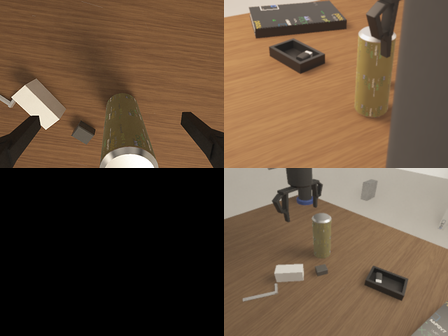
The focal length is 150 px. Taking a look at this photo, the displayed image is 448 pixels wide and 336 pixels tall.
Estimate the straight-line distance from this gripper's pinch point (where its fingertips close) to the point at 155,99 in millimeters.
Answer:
157

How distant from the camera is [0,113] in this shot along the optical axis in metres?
0.269

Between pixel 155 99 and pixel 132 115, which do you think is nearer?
pixel 132 115

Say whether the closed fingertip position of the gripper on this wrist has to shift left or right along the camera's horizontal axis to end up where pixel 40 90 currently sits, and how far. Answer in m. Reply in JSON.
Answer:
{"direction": "left", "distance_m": 0.109}

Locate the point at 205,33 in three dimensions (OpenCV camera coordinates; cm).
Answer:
(13.6, -7.4, 22.4)

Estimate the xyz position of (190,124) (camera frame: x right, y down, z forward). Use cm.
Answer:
(5.4, 2.8, 10.5)

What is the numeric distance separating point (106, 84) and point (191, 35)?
0.147 metres

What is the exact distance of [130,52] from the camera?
234mm

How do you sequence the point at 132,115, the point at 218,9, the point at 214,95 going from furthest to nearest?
the point at 214,95 → the point at 218,9 → the point at 132,115

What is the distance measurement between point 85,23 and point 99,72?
7.4 centimetres

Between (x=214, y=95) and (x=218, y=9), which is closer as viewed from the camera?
(x=218, y=9)

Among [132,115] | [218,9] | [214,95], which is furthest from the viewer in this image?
[214,95]

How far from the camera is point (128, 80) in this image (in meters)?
0.247

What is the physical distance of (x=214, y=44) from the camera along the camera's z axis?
0.750 feet

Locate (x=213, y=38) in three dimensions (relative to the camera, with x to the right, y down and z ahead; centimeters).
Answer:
(14.9, -6.7, 22.6)

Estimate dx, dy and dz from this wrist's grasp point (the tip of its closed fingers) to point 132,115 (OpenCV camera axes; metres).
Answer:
(0.024, 0.010, 0.063)

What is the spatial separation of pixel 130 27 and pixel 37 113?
0.187 metres

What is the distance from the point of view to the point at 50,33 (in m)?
0.227

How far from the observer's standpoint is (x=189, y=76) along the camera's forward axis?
0.244 meters

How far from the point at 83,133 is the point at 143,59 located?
155 mm

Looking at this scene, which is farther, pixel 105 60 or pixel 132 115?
pixel 105 60

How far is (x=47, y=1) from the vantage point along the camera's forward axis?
0.214 meters

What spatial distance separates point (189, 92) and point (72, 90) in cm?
19.2

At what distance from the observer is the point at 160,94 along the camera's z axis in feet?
0.834

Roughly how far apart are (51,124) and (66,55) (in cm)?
10.8

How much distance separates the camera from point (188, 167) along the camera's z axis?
0.981 ft
